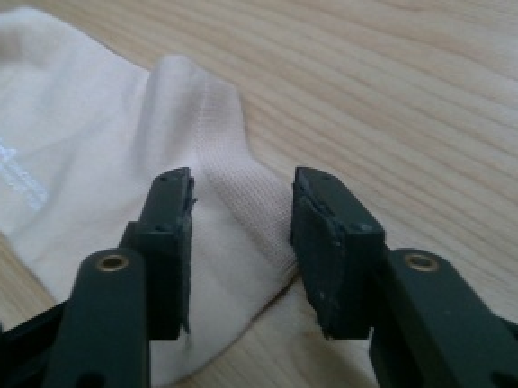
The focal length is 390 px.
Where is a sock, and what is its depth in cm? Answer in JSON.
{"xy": [45, 130], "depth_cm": 15.2}
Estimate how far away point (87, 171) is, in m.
0.126
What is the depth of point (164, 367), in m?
0.103
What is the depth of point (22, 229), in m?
0.134
